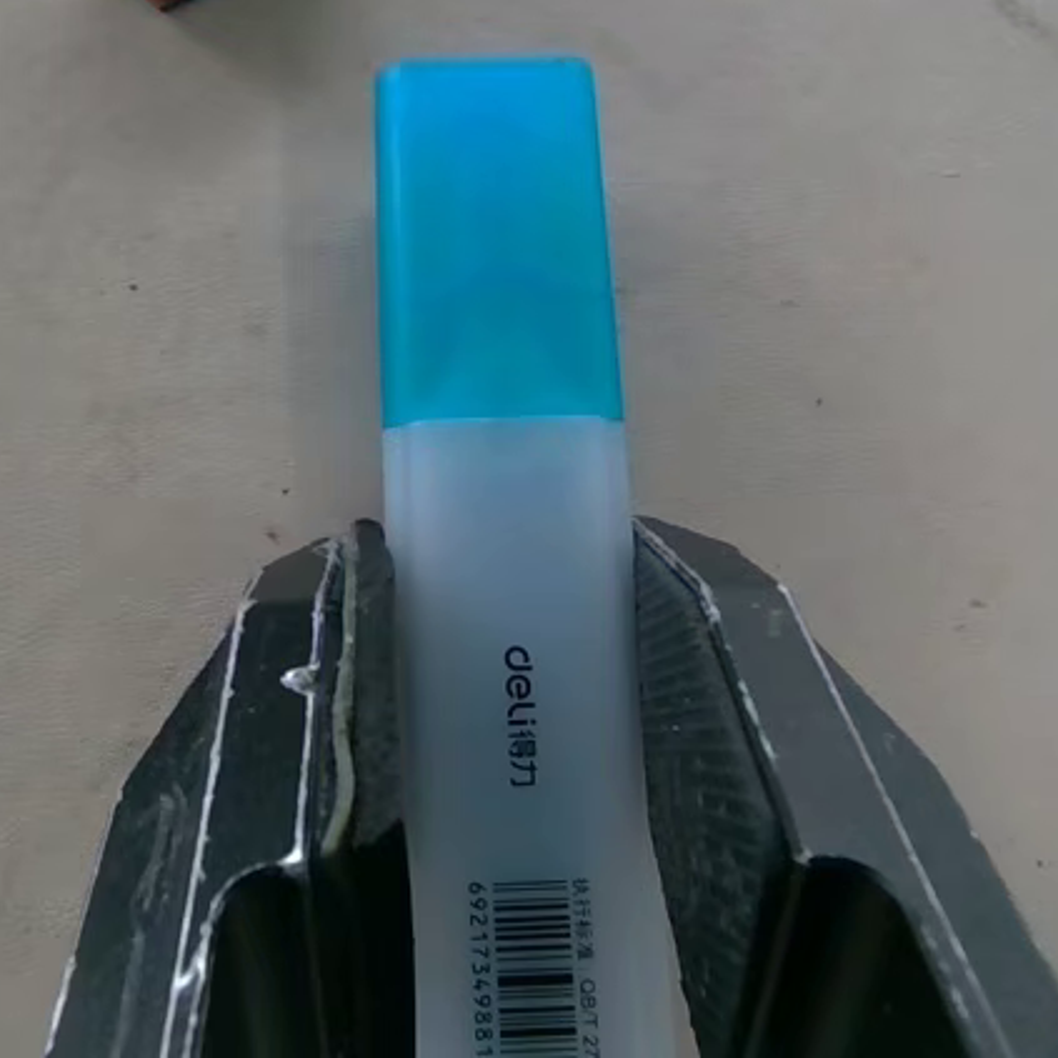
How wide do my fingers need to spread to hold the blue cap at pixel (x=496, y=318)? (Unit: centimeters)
To grasp the blue cap at pixel (x=496, y=318), the gripper must open about 2.2cm.
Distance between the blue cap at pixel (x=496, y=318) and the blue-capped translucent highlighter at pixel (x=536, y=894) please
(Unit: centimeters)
The distance of the blue cap at pixel (x=496, y=318) from the blue-capped translucent highlighter at pixel (x=536, y=894) is about 5.2cm.
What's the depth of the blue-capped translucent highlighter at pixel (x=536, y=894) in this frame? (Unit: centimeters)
From the lens, the blue-capped translucent highlighter at pixel (x=536, y=894) is about 8.4cm away.
